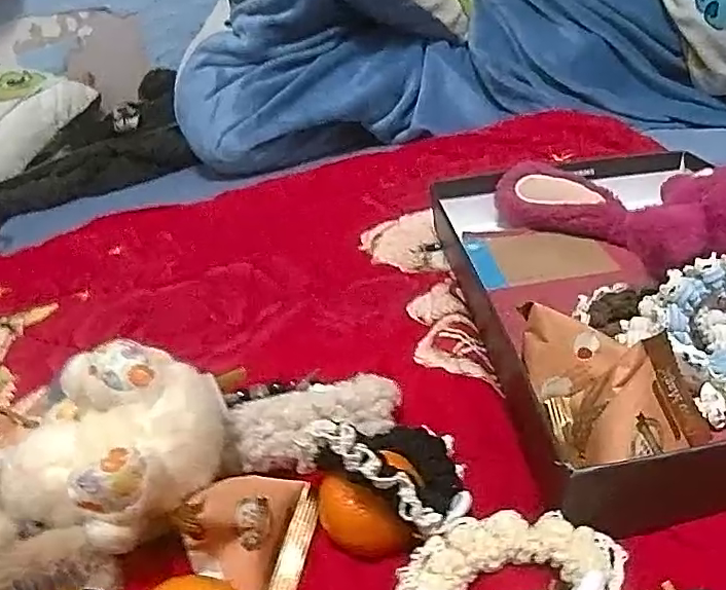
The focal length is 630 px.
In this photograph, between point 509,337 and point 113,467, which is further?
point 509,337

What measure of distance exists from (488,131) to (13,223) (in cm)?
70.7

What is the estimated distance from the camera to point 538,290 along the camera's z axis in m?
0.352

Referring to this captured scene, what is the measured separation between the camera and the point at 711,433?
8.21 inches

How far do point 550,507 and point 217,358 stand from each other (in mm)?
231

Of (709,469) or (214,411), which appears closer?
(709,469)

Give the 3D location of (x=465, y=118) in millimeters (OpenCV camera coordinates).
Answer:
(122, -221, 756)

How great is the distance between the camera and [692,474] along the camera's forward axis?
183mm

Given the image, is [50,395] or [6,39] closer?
[50,395]

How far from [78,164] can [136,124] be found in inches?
4.86

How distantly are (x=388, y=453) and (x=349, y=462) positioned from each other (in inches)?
1.43

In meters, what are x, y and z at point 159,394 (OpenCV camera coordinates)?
(-0.070, 0.032, 0.209)

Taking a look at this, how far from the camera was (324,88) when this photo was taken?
0.805m

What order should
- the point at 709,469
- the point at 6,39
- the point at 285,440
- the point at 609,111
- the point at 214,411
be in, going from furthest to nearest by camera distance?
1. the point at 6,39
2. the point at 609,111
3. the point at 285,440
4. the point at 214,411
5. the point at 709,469

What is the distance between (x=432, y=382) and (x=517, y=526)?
0.379 ft

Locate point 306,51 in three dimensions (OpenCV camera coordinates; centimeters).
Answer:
(-7.6, -33.0, 80.8)

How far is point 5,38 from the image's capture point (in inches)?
45.33

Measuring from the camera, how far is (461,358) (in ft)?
0.997

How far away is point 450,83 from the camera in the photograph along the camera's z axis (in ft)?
2.567

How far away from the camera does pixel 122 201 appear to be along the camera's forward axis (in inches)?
33.33

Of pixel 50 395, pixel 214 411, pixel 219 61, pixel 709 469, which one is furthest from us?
pixel 219 61

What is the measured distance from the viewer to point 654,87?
2.535 feet

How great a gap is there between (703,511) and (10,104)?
126.5 centimetres
